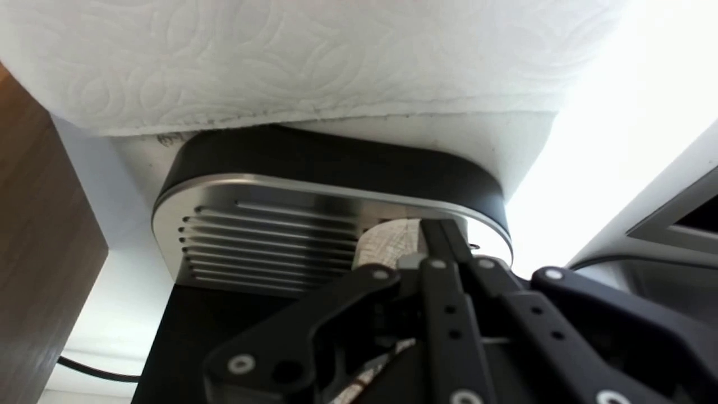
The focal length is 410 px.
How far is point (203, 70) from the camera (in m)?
0.174
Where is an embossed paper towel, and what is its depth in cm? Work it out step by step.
Location: (136, 66)
Opposite edges: (7, 67), (583, 67)
Apparent size = 583 - 7 = 576 px
Physical size ≈ 23.8 cm
Distance = focal length * physical size / apparent size = 410 * 23.8 / 576 = 16.9 cm
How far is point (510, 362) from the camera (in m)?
0.089
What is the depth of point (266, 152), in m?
0.193
